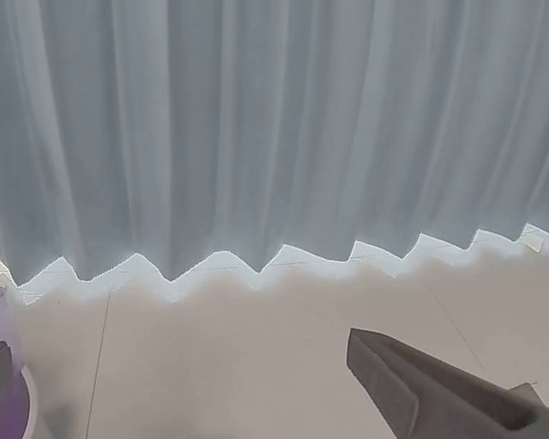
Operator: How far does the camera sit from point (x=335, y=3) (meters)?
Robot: 0.621
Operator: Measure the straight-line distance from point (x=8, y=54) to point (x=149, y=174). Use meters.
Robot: 0.380
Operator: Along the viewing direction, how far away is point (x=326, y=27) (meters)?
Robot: 0.645
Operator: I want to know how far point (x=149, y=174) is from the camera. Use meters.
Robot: 0.707
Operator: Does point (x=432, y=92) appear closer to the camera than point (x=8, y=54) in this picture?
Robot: No
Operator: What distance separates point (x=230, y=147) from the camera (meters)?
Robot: 0.775
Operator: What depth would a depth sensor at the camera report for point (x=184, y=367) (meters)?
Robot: 0.691
